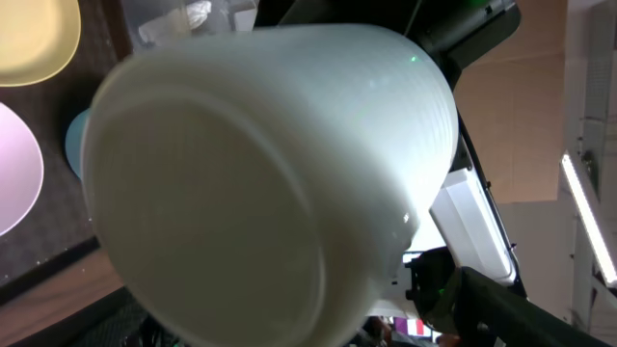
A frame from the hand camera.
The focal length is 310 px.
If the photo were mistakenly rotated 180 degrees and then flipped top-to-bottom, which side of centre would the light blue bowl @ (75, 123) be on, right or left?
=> right
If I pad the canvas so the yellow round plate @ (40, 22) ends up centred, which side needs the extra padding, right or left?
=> left
